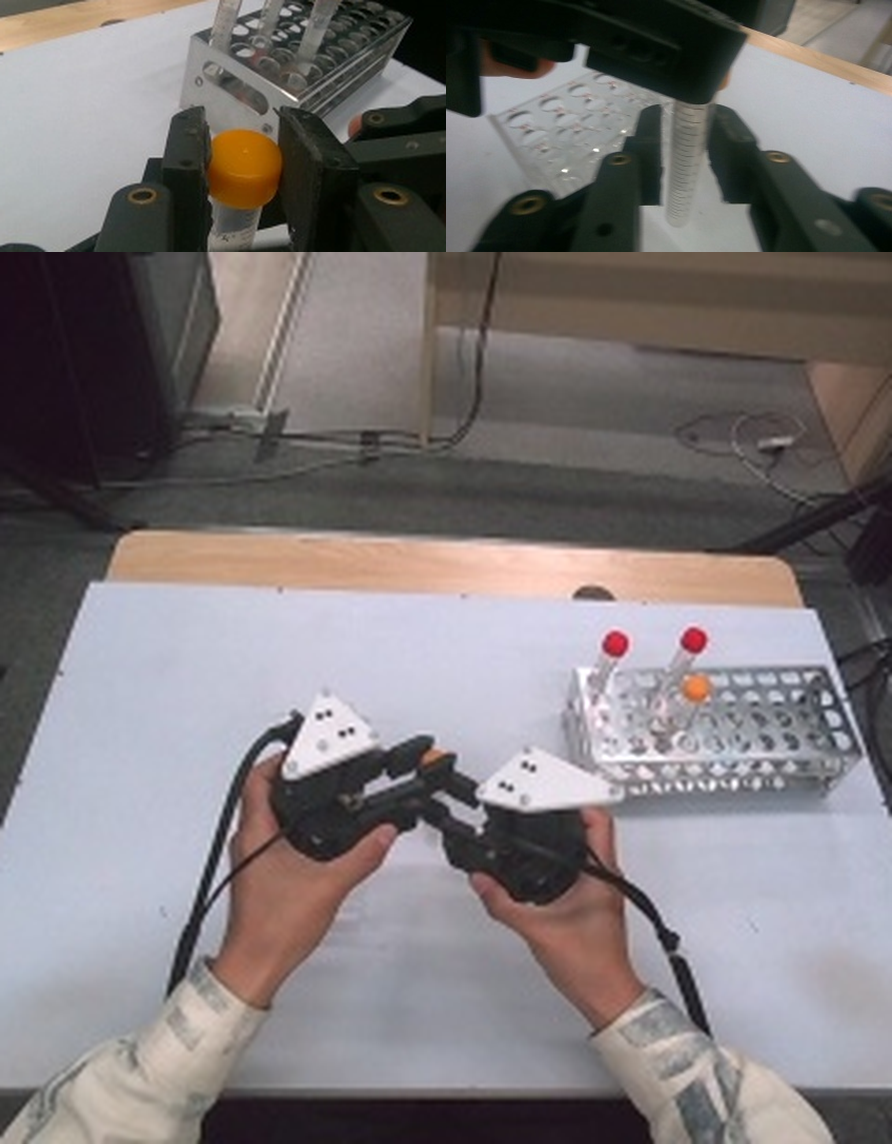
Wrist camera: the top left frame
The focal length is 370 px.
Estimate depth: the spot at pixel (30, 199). 9.3 in
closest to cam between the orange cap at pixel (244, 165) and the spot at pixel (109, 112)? the orange cap at pixel (244, 165)
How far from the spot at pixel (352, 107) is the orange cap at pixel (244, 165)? 13.2 in
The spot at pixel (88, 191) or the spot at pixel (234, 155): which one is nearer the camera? the spot at pixel (234, 155)
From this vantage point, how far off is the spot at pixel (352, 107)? 15.5 in
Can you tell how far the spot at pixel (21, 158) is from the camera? 10.2 in
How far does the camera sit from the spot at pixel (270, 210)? 4.7 in
